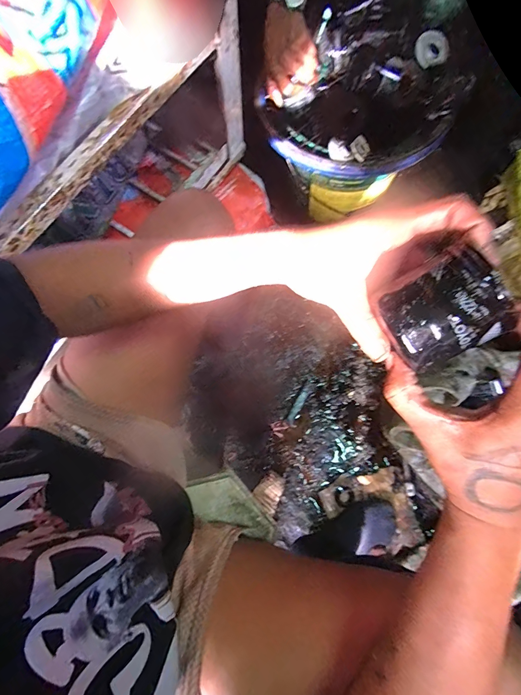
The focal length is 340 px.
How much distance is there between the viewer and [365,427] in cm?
83.5

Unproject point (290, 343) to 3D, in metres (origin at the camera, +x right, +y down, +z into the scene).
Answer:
(0.079, -0.011, 0.902)

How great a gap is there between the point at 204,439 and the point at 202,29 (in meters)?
0.74

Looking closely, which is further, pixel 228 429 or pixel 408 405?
pixel 228 429

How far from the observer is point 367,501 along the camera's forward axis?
0.76m

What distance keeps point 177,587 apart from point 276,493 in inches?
17.59

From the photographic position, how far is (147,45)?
45.0cm

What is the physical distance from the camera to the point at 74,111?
0.42 m

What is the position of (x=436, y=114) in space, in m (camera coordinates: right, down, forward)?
(0.342, -0.453, 0.659)

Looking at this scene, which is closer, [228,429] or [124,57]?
[124,57]

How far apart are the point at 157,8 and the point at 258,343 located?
638 millimetres

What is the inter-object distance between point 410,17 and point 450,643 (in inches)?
34.27

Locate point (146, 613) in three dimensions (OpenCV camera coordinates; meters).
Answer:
(-0.095, 0.220, 0.281)

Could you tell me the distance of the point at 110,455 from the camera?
411mm

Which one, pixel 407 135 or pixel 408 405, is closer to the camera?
pixel 408 405

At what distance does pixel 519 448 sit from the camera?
0.19 meters

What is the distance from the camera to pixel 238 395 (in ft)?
2.81

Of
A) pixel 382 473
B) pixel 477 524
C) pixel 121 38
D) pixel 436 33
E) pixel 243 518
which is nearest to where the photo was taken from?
pixel 477 524

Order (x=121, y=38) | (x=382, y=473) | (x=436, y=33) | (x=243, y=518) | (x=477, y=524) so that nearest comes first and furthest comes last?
(x=477, y=524)
(x=121, y=38)
(x=243, y=518)
(x=436, y=33)
(x=382, y=473)

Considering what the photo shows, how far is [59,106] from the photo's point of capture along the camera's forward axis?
0.40 meters

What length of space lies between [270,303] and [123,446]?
590 mm

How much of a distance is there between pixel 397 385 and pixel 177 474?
38.1cm

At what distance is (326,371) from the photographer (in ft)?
2.87
